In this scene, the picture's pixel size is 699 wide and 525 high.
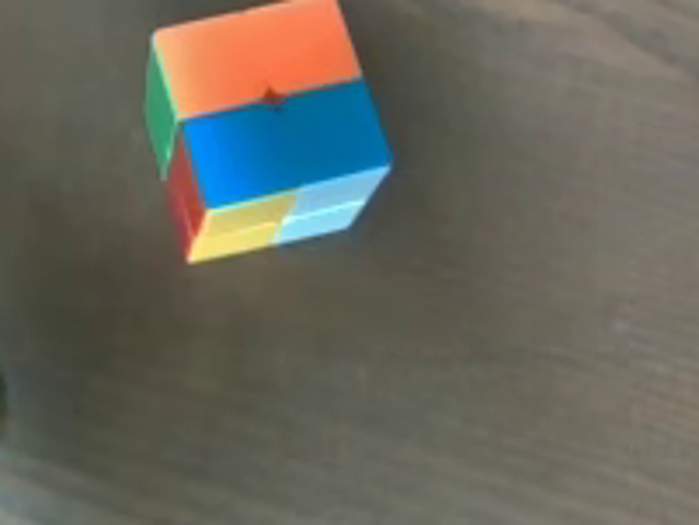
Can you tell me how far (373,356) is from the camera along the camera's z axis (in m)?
0.323

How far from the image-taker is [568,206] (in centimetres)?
35.0

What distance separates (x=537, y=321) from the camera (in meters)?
0.338

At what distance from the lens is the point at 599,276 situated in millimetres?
346

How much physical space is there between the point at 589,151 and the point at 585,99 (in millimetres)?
17

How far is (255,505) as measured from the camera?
304mm

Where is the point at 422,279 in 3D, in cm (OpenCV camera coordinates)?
(2.0, 0.5, 33.3)

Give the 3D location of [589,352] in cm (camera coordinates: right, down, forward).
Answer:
(6.8, 2.7, 33.9)

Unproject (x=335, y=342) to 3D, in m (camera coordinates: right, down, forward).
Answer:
(-0.005, 0.023, 0.321)

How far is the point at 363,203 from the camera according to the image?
0.311 meters

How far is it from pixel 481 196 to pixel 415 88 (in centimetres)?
3.8

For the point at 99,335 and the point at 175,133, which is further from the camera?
the point at 99,335

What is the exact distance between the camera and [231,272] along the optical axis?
320 mm

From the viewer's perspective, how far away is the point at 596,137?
0.358m

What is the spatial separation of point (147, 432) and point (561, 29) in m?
0.180

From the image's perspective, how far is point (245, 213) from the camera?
28.3 cm

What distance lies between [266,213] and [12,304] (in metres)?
0.076

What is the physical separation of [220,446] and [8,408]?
0.058 meters

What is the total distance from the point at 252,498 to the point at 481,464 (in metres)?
0.066
